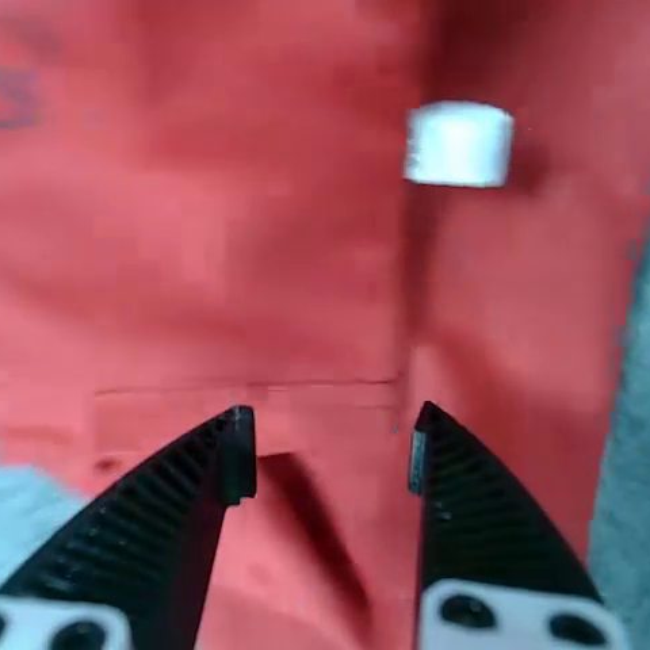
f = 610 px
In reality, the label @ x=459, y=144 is 24 mm wide.
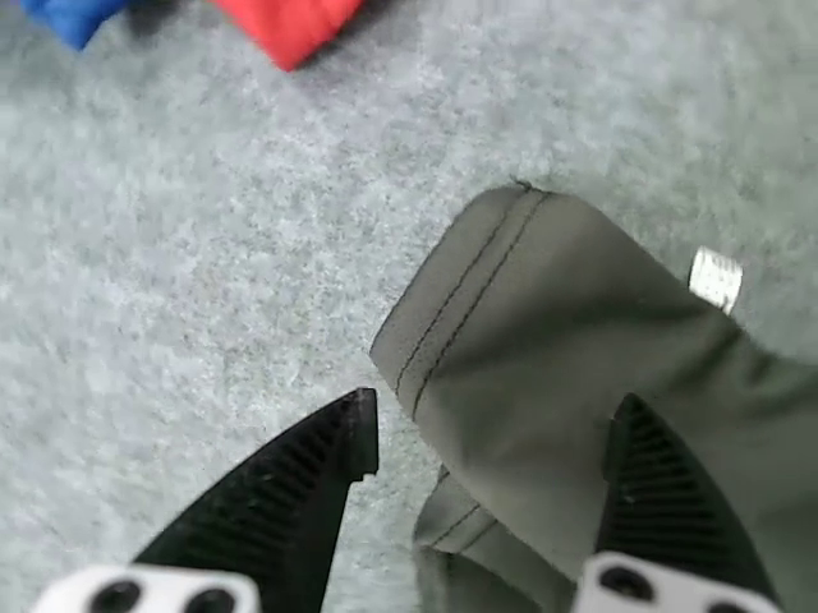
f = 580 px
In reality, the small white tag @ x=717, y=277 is 15 mm wide.
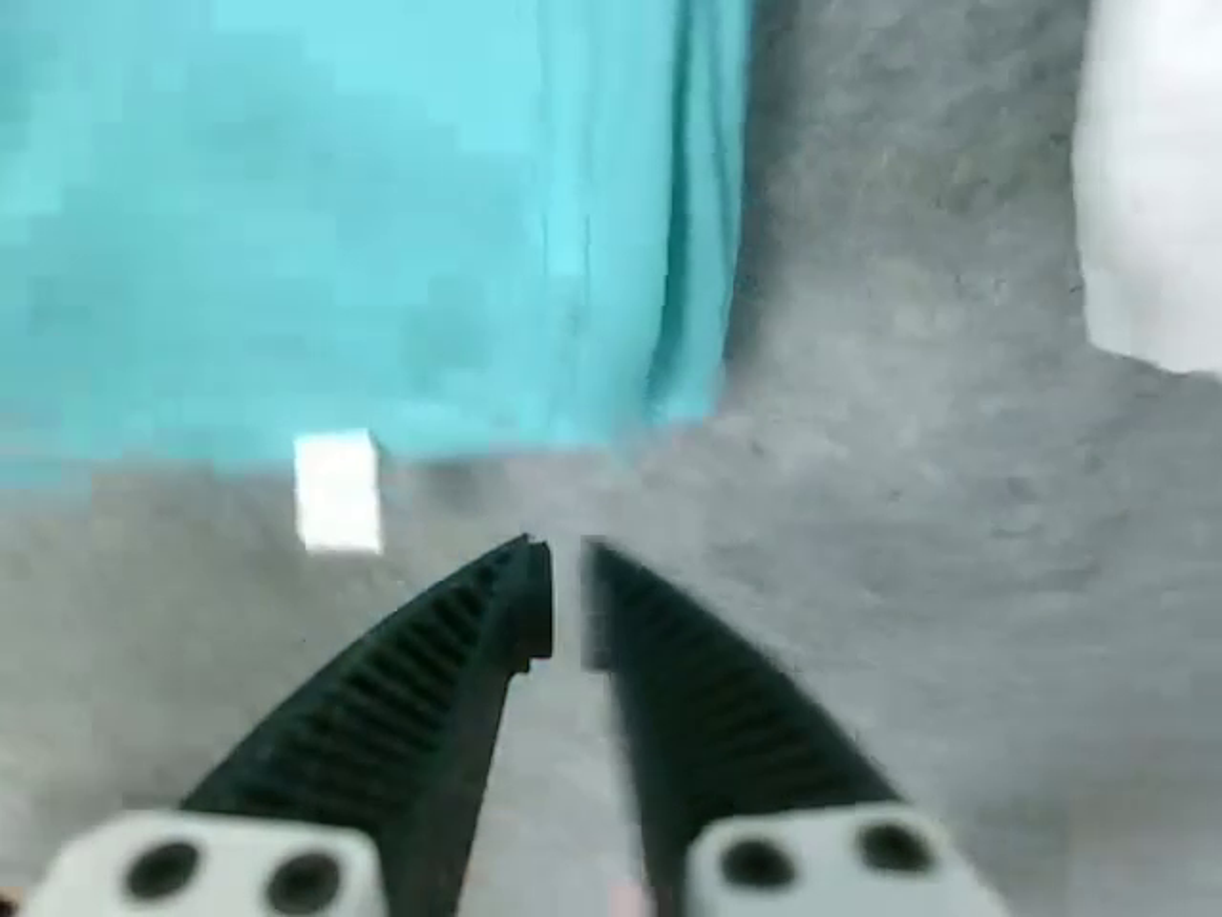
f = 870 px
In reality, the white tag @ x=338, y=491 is 18 mm wide.
